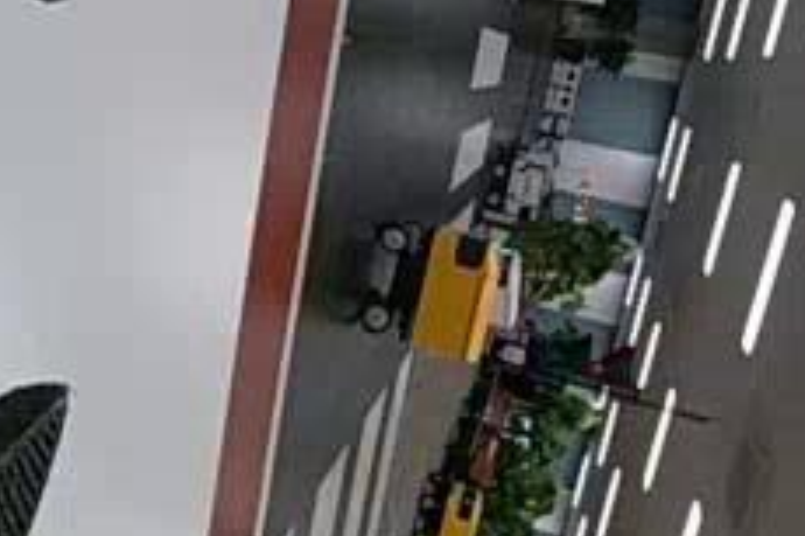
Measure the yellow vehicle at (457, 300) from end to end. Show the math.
True size ≈ 69.3 cm
Opposite edges: (447, 354), (470, 237)
Size in pixels = √((470 − 447)² + (354 − 237)²) = 119 px
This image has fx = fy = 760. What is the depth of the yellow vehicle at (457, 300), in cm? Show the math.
Depth = focal length × true size ÷ size in pixels = 760 × 69.3 ÷ 119 = 442.6 cm
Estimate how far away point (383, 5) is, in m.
3.85
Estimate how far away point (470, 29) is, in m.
6.21
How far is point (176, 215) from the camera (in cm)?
47.7
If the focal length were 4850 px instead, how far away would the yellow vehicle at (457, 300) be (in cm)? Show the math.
Depth = focal length × true size ÷ size in pixels = 4850 × 69.3 ÷ 119 = 2824.4 cm
